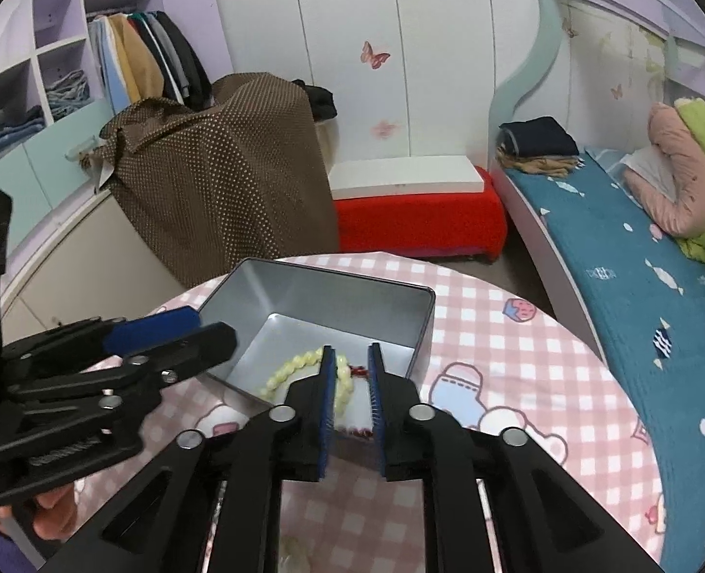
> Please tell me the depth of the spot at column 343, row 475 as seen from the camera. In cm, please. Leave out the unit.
15.9
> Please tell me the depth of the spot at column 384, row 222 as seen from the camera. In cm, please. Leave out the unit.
116.3
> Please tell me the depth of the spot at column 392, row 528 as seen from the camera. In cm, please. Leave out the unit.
13.0
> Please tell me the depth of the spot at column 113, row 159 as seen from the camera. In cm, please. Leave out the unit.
60.8
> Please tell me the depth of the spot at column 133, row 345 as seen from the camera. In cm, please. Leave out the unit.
11.2
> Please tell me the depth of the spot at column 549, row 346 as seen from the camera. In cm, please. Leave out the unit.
19.4
